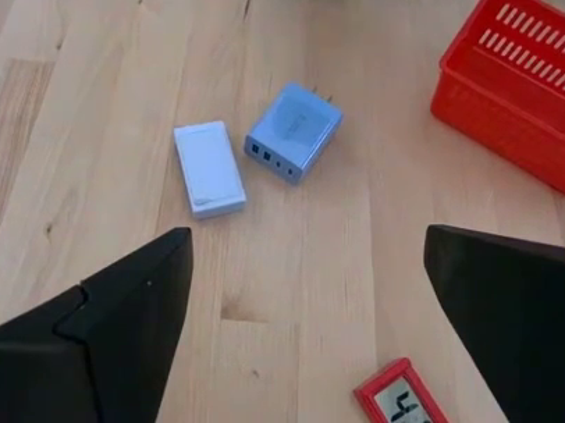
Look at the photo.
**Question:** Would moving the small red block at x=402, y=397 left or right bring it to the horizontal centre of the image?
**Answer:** left

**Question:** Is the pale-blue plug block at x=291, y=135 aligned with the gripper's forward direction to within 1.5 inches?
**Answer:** Yes.

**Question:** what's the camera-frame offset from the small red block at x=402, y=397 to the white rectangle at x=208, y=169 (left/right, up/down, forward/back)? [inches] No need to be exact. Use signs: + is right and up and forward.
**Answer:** (-5, +5, +2)

